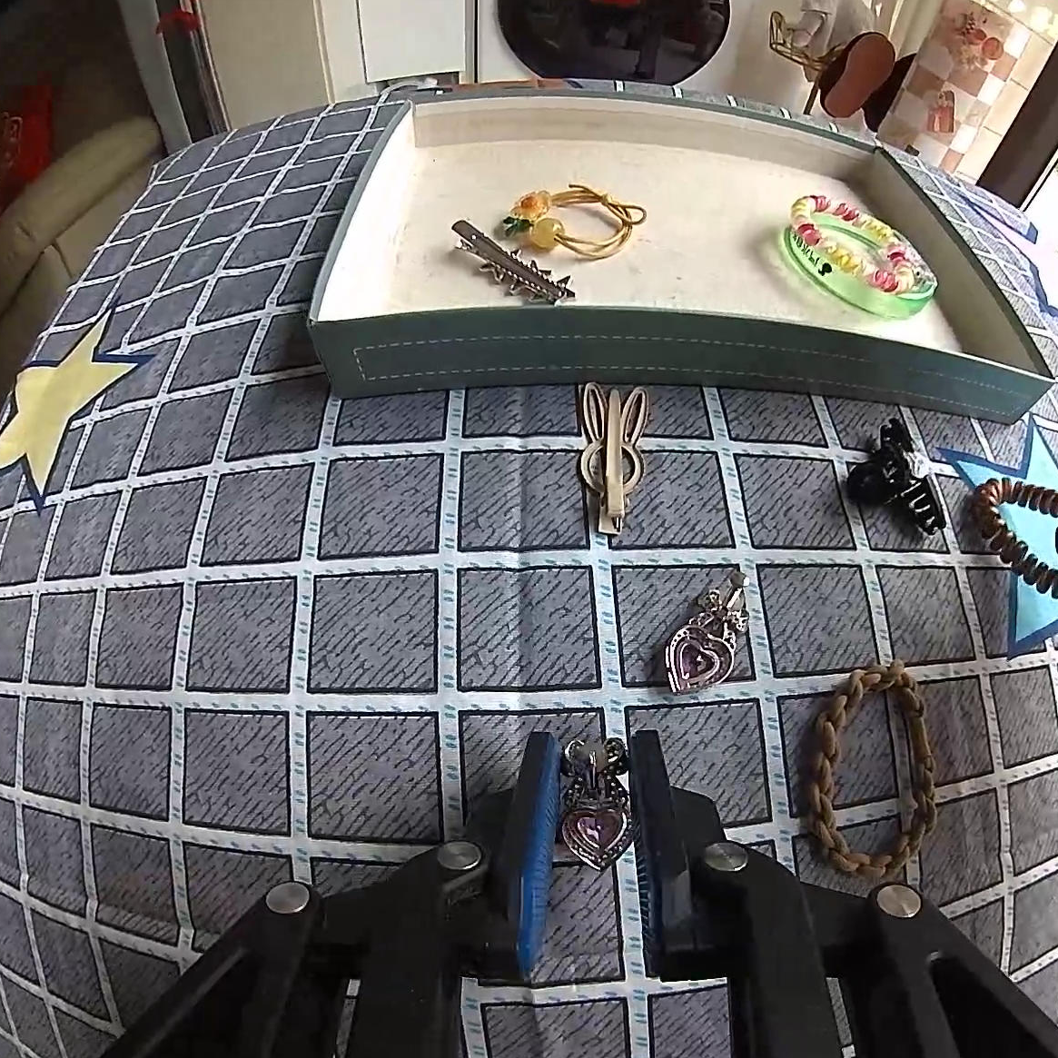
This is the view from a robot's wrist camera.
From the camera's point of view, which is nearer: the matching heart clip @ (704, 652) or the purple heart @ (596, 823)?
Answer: the purple heart
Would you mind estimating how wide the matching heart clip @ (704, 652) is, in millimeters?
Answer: 16 mm
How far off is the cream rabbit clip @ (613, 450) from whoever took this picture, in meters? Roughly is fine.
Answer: 0.17 m
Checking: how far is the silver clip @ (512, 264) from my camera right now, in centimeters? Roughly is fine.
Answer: 18 cm
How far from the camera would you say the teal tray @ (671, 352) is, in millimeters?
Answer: 165 mm
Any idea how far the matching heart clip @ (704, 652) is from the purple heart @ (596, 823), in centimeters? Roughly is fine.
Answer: 5 cm
